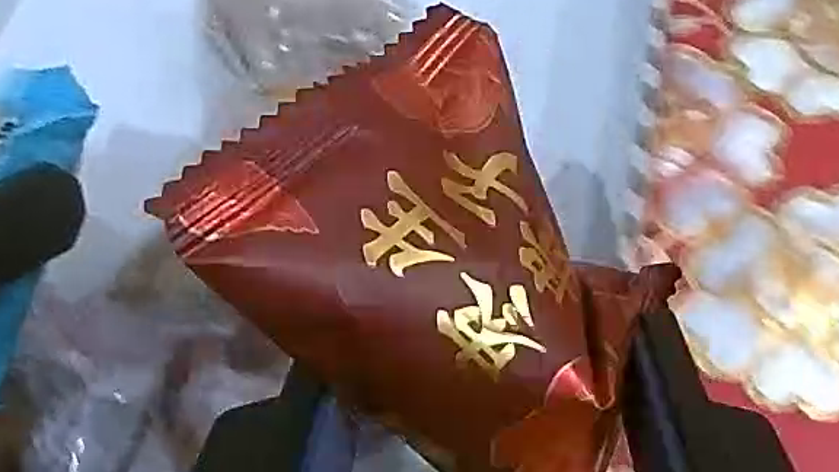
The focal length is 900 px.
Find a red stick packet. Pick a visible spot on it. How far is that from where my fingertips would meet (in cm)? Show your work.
Where the fingertips would meet: at (496, 371), depth: about 12.9 cm
Red stick packet: at (382, 226), depth: about 9.5 cm
Forward = object depth - fingertip depth = 9.5 - 12.9 = -3.4 cm
Right of the fingertips: about -1.2 cm
Down from the fingertips: about -2.6 cm
Total distance = sqrt(forward^2 + right^2 + down^2) = sqrt((-3.4)^2 + (-1.2)^2 + (-2.6)^2) = 4.4 cm
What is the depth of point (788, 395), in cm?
18.9
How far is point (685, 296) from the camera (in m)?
0.205
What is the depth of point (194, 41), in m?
0.262
